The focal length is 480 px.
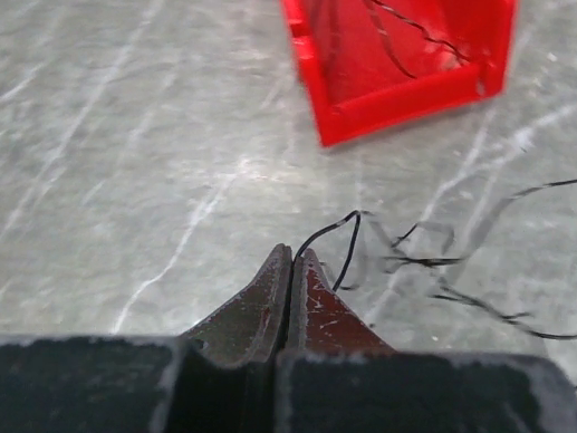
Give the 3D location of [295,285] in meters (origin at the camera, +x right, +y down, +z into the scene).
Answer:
(0.002, 0.015, 0.110)

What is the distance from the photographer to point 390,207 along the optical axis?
32.2 cm

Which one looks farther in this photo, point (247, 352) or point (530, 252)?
point (530, 252)

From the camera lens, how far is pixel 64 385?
3.3 cm

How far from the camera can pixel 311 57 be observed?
24.7cm

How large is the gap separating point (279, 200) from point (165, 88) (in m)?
0.11

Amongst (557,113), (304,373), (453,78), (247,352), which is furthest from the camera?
(557,113)

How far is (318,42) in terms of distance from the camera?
1.047 ft

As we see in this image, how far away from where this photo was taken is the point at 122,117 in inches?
12.91

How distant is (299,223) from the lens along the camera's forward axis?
12.75 inches

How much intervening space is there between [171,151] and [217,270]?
8.6 centimetres

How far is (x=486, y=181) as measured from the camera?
319mm

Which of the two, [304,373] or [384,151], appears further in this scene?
[384,151]

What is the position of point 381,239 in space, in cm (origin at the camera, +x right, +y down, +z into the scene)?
(6.3, 1.5, 32.2)

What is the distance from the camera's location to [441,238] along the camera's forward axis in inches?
12.62

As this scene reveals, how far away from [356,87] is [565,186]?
159 mm

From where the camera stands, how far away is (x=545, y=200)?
318 mm

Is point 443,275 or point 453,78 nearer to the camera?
point 453,78

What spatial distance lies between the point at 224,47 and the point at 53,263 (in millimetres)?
185

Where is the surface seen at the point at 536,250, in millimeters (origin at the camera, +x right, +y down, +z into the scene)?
(169, 23, 318)

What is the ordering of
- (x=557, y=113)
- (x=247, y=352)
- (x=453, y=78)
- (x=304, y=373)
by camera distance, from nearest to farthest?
1. (x=304, y=373)
2. (x=247, y=352)
3. (x=453, y=78)
4. (x=557, y=113)

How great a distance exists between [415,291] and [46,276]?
9.70 inches

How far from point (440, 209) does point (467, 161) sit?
0.04m
